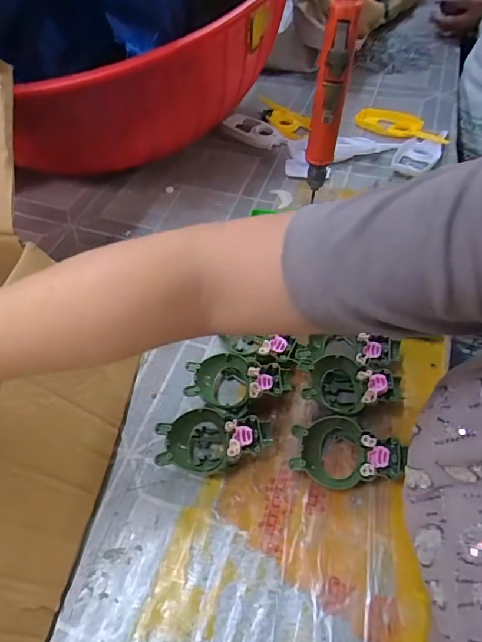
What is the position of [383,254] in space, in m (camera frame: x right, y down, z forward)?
(0.067, -0.031, 0.201)

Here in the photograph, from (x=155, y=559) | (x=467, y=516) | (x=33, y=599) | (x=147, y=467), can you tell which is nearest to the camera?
(x=467, y=516)

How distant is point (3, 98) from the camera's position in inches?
15.46

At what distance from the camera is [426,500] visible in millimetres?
270

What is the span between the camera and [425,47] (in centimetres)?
96.2

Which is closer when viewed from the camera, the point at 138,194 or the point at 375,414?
the point at 375,414

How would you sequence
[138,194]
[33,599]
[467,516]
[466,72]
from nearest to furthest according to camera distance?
[467,516] < [33,599] < [138,194] < [466,72]

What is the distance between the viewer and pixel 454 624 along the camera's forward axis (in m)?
0.22

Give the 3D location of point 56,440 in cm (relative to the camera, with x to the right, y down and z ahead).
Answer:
(-15.5, 10.0, 35.8)

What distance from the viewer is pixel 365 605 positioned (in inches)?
12.82

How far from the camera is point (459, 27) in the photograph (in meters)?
0.96

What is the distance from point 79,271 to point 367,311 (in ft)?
0.51

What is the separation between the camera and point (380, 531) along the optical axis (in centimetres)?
35.8

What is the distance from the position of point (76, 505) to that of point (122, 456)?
6.3cm

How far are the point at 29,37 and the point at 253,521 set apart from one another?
1.865ft

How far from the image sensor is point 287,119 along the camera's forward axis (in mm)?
769

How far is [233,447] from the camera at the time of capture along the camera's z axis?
0.38 m

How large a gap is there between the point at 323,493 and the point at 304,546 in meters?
0.04

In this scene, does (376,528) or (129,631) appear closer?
(129,631)

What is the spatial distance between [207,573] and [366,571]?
0.13 m

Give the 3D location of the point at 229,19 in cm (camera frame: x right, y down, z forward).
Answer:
(-1.2, -31.6, 44.8)

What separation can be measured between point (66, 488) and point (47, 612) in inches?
3.40

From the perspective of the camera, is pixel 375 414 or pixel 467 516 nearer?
pixel 467 516
